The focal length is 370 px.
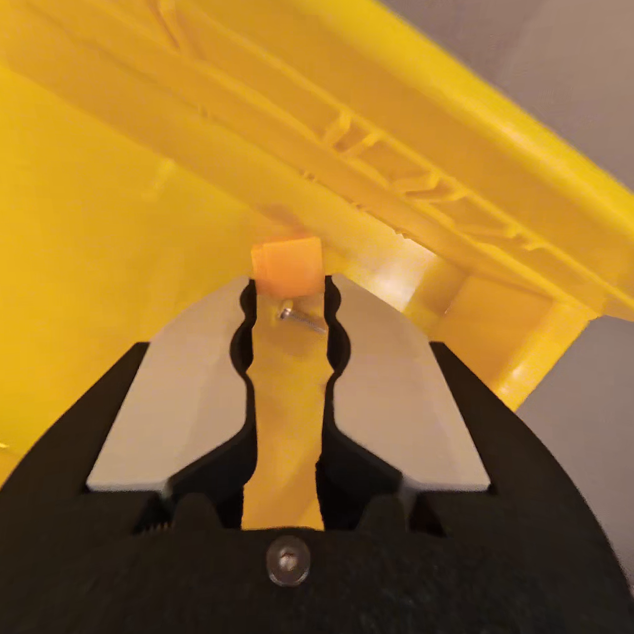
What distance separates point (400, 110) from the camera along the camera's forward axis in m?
0.061

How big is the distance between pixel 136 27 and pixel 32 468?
0.101 m

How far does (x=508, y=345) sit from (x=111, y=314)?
0.162m

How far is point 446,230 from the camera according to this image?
4.56 inches

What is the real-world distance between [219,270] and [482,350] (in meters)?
0.112

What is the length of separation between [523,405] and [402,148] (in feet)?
0.568

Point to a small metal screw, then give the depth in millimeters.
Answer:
(301, 318), 161 millimeters

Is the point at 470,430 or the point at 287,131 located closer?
the point at 470,430

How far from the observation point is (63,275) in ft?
0.493

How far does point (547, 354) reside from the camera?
5.12 inches

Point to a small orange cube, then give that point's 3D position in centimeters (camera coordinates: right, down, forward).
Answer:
[284,265], at (-1.2, -2.0, 13.4)

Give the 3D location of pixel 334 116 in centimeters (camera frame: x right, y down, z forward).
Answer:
(0.4, -4.4, 7.8)

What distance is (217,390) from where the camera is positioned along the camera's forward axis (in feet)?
0.259

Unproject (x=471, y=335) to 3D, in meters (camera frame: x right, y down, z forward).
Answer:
(0.062, 0.007, 0.152)

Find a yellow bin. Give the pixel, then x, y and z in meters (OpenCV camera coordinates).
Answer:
[24,224], at (-0.120, -0.039, 0.142)

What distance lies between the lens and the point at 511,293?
0.143m

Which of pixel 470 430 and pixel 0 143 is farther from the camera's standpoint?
pixel 0 143

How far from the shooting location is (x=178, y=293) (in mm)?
159

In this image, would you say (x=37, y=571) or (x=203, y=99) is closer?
(x=37, y=571)

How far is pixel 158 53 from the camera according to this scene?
3.77 inches
